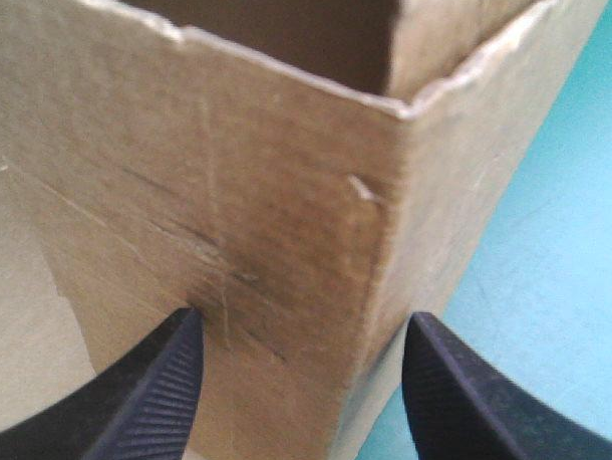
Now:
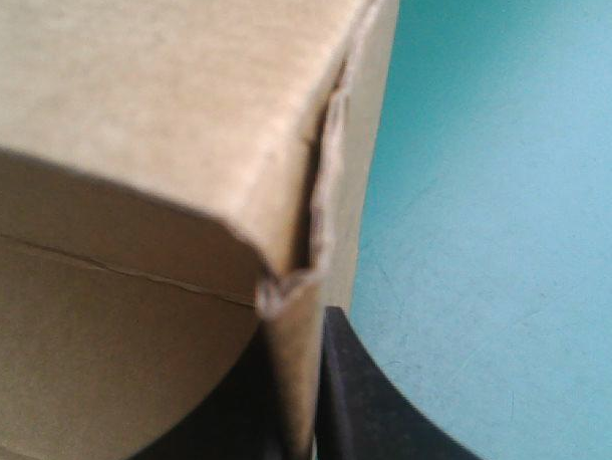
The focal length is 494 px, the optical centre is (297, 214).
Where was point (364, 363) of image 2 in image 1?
on the gripper
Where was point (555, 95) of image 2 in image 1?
out of view
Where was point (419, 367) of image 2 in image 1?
hidden
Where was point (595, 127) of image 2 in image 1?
out of view
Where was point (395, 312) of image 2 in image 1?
[490, 331]
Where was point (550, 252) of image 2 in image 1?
out of view
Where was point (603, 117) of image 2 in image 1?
out of view
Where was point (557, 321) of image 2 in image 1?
out of view
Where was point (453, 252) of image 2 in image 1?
[561, 278]
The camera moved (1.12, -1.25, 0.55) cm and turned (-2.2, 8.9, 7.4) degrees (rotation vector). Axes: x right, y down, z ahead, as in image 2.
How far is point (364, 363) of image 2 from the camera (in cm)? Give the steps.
Match in image 1: it moves with the camera, so can't triangulate
Estimated depth ≈ 9.3 cm
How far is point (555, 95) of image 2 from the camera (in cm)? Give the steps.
Match in image 1: out of view, so can't triangulate
Estimated depth ≈ 30.2 cm
